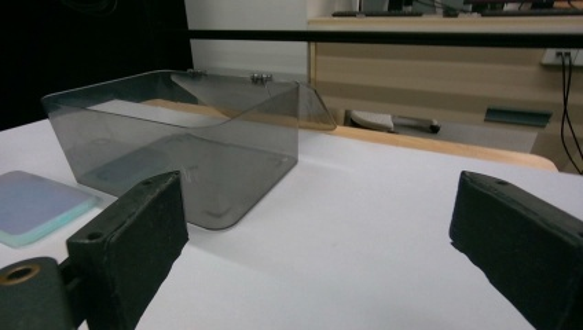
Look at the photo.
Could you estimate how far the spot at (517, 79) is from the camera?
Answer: The camera is separated from the spot at (517, 79) by 1.140 m.
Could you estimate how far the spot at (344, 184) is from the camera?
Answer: The camera is separated from the spot at (344, 184) by 0.327 m.
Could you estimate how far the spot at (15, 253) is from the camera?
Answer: The camera is separated from the spot at (15, 253) by 0.243 m.
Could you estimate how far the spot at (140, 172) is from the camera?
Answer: The camera is separated from the spot at (140, 172) by 0.271 m.
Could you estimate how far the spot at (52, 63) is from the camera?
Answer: The camera is separated from the spot at (52, 63) by 1.174 m.
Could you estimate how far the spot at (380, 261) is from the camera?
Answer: The camera is separated from the spot at (380, 261) by 0.228 m.
